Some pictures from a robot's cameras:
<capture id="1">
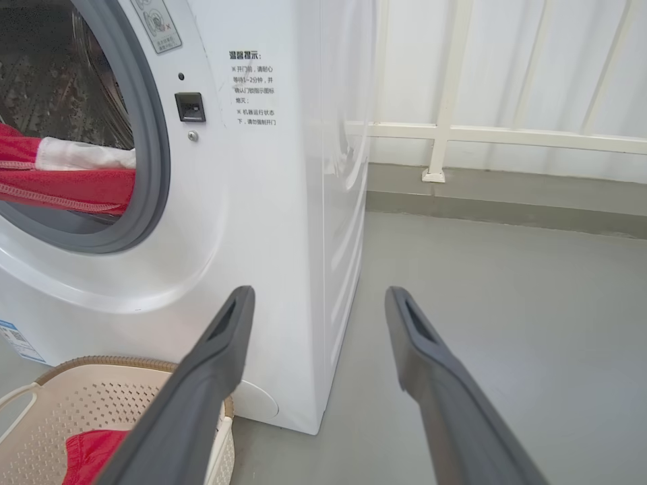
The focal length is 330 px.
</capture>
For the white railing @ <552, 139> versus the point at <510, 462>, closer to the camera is the point at <510, 462>.
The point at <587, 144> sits 90.2 cm from the camera.
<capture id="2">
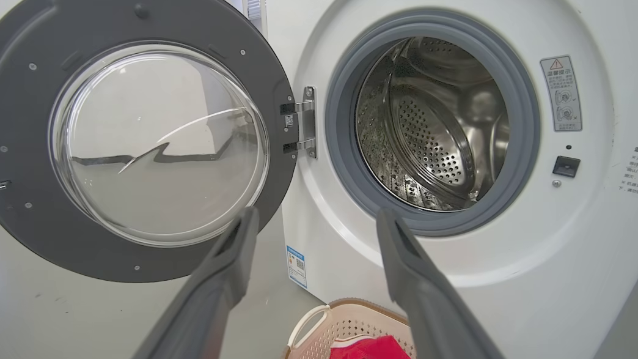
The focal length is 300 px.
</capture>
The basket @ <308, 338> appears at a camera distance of 51.2 cm.
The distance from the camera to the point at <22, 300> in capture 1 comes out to 43.9 cm.
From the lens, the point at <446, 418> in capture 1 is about 6.3 cm away.
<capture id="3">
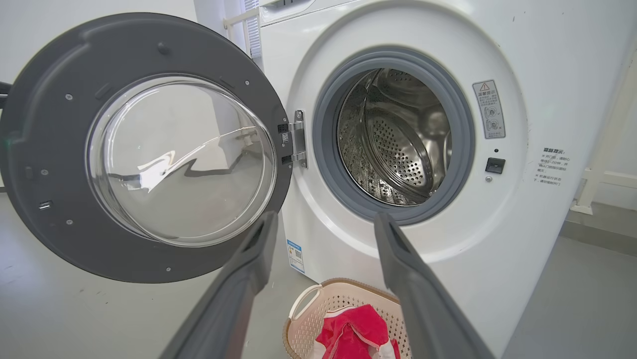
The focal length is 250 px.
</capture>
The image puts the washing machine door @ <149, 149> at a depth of 37.3 cm.
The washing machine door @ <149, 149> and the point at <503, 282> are 58.7 cm apart.
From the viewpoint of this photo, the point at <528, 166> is 30.8 cm away.
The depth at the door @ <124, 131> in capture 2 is 35.9 cm.
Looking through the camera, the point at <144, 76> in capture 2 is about 35.9 cm away.
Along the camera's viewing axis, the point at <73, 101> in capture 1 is 52.2 cm out.
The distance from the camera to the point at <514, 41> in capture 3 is 27.7 cm.
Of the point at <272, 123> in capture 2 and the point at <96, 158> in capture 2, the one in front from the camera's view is the point at <96, 158> in capture 2.
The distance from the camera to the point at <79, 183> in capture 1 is 26.3 cm.
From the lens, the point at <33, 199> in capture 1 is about 24.7 cm away.
